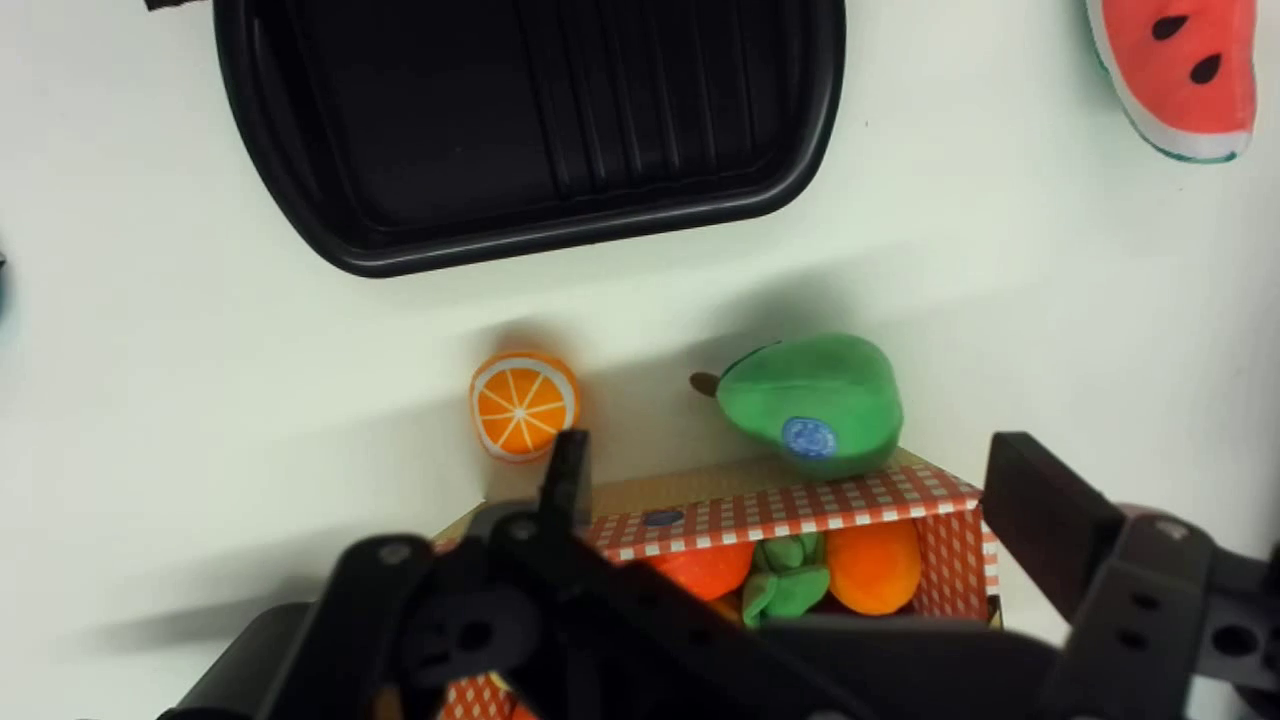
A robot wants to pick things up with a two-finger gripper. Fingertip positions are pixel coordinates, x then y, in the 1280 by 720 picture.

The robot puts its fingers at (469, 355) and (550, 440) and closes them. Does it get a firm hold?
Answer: Yes

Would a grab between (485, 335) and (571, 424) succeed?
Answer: Yes

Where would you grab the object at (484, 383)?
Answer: [[455, 397], [605, 369]]

